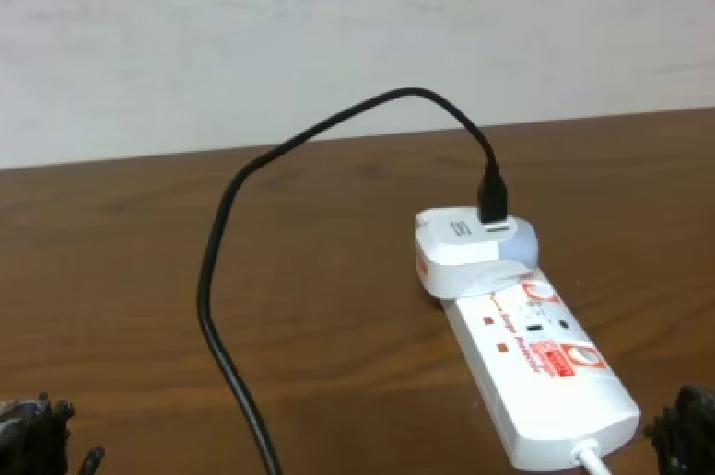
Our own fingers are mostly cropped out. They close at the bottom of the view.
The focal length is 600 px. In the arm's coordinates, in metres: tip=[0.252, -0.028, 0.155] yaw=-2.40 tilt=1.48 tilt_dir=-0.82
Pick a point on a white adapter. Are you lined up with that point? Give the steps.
White adapter: pixel (476, 249)
Where the gripper would land if it went straight down: below the picture
Error right in the picture ≈ 0.064 m
Error up in the picture ≈ 0.224 m
Picture right, in the arm's axes = (cos(yaw), sin(yaw)) = (cos(-2.40), sin(-2.40)) = (-0.737, -0.675)
Picture up, in the arm's axes = (-sin(yaw), cos(yaw)) = (0.675, -0.737)
Move = error right × picture right + error up × picture up = 0.064 × (-0.737, -0.675) + 0.224 × (0.675, -0.737) = (0.104, -0.208) m
New position = tip + move = (0.252, -0.028) + (0.104, -0.208) = (0.356, -0.236) m
Length of the move = √(0.104² + (-0.208)²) = 0.233 m
Lined up (within 0.02 m)? 0.233 ≥ 0.02, so no
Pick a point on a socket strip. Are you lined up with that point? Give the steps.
Socket strip: pixel (540, 363)
Where the gripper would land if it went straight down: below the picture
Error right in the picture ≈ 0.088 m
Error up in the picture ≈ 0.165 m
Picture right, in the arm's axes = (cos(yaw), sin(yaw)) = (cos(-2.40), sin(-2.40)) = (-0.737, -0.675)
Picture up, in the arm's axes = (-sin(yaw), cos(yaw)) = (0.675, -0.737)
Move = error right × picture right + error up × picture up = 0.088 × (-0.737, -0.675) + 0.165 × (0.675, -0.737) = (0.047, -0.181) m
New position = tip + move = (0.252, -0.028) + (0.047, -0.181) = (0.299, -0.209) m
Length of the move = √(0.047² + (-0.181)²) = 0.187 m
Lined up (within 0.02 m)? 0.187 ≥ 0.02, so no
